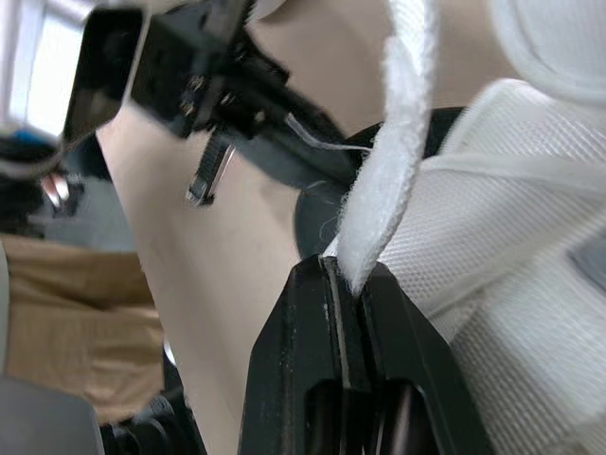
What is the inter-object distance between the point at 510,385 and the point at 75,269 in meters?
0.86

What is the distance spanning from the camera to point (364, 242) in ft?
0.23

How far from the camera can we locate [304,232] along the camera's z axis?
0.547 feet

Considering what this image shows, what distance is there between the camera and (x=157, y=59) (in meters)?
0.13

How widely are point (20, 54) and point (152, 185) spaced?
0.21 metres

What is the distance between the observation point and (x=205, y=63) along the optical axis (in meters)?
0.13

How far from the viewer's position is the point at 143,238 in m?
0.29

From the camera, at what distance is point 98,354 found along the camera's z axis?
2.180 feet

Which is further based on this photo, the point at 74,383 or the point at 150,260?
the point at 74,383

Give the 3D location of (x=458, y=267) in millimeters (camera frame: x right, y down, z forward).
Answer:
(38, 10, 93)

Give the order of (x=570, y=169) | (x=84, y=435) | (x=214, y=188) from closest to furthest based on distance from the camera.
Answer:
(x=570, y=169) < (x=214, y=188) < (x=84, y=435)

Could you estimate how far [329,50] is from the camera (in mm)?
201

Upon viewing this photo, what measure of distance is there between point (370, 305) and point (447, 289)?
0.114 ft

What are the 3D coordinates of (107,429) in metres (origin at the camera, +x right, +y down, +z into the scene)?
(-0.165, 0.168, 0.308)

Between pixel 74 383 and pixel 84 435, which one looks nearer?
pixel 84 435

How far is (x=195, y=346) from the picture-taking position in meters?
0.23

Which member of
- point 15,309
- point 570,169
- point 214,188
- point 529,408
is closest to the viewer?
point 529,408

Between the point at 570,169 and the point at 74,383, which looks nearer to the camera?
the point at 570,169

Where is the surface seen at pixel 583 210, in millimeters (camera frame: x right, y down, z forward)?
(61, -4, 81)

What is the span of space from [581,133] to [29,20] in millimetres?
146

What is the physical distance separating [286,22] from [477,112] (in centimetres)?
15.1

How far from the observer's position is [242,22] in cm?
13.7

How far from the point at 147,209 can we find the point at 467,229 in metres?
0.26
